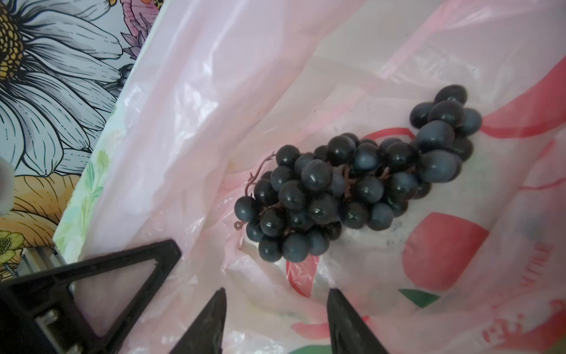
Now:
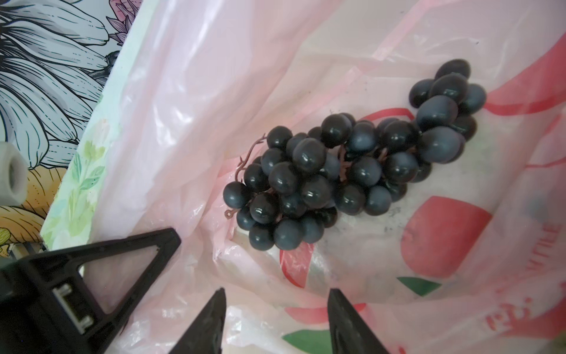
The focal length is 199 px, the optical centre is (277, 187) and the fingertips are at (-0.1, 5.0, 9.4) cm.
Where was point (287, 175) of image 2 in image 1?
[296, 193]
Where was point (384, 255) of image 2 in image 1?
[386, 268]
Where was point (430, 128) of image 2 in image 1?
[428, 150]
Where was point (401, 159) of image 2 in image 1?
[402, 178]
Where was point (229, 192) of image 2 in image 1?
[240, 206]
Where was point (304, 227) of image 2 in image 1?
[311, 241]
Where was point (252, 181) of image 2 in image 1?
[262, 196]
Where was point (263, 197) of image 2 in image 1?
[272, 212]
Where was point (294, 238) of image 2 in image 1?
[302, 251]
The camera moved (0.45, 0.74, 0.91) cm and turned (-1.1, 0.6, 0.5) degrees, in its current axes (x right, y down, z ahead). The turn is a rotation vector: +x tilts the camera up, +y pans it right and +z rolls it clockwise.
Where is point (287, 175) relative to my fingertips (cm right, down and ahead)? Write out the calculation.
In image 1: (296, 193)
Lens distortion: small, but non-square pixels can throw off triangulation
Depth: about 11.3 cm
Right of the camera = (x - centre x) * depth / focal length = (287 - 277) * 11.3 / 199 = 0.6 cm
Down from the camera = (y - centre y) * depth / focal length = (175 - 187) * 11.3 / 199 = -0.7 cm
From the fingertips = (right, down, depth) - fingertips = (0.6, -0.7, 11.3) - (-0.1, 5.0, 9.4) = (0.7, -5.7, 1.9) cm
Is that point where the fingertips would close? no
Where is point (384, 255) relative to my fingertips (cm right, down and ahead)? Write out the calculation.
In image 1: (386, 268)
Lens distortion: small
Corrected for the turn = (386, 268) rotated by (1.1, -0.6, -0.5) degrees = (383, 262)
Disparity in y = 262 - 255 = 7 px, too small to triangulate
Depth: about 13.7 cm
Right of the camera: about 7.4 cm
Down from the camera: about 4.4 cm
From the fingertips = (right, down, depth) - fingertips = (7.4, 4.4, 13.7) - (-0.1, 5.0, 9.4) = (7.5, -0.6, 4.3) cm
Is that point where the fingertips would close? no
